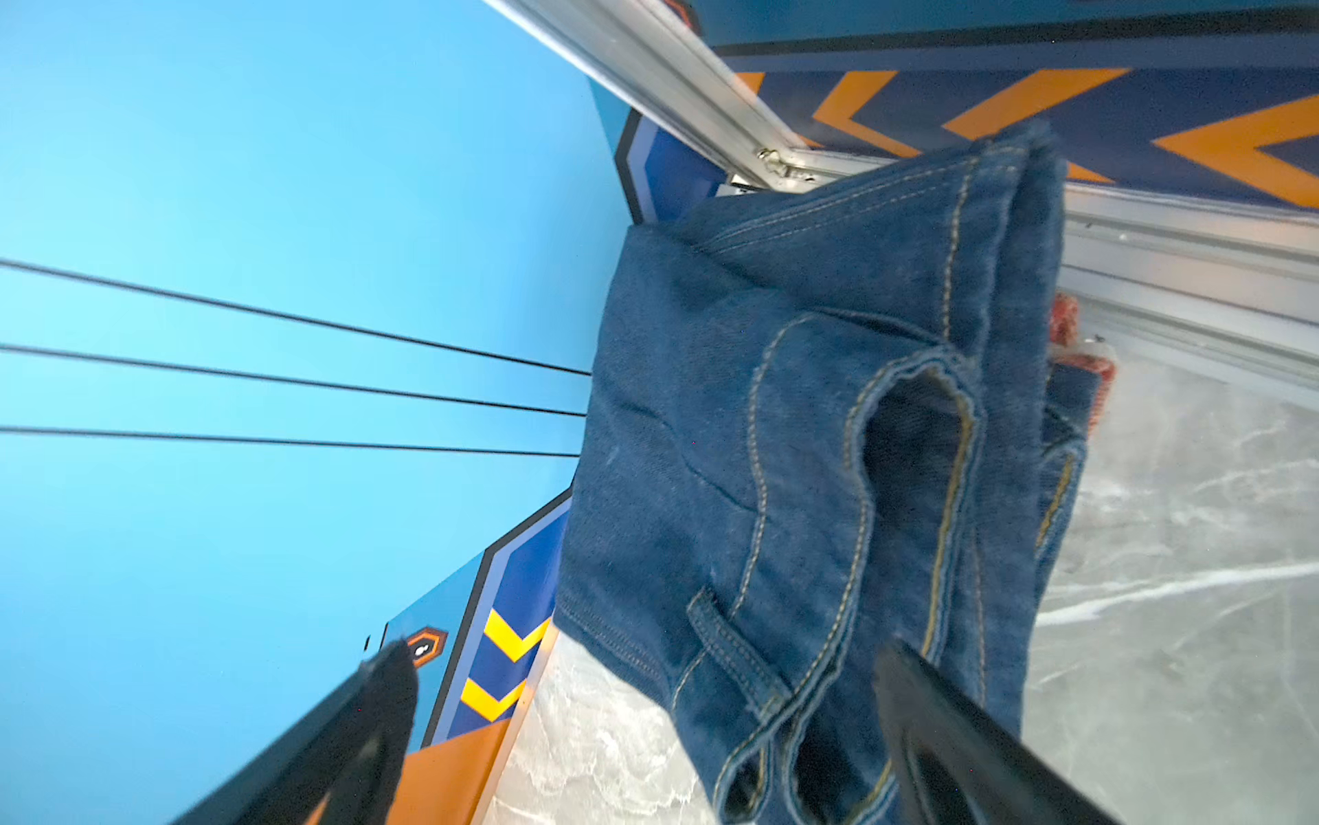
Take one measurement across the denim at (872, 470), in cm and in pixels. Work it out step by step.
True size ≈ 21.6 cm
Endpoints: (587, 421), (1071, 505)
Size in the image = √((1071 − 587)² + (505 − 421)²) = 491 px
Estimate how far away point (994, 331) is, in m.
0.123
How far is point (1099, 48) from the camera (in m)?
0.152
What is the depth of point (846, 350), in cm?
12.6
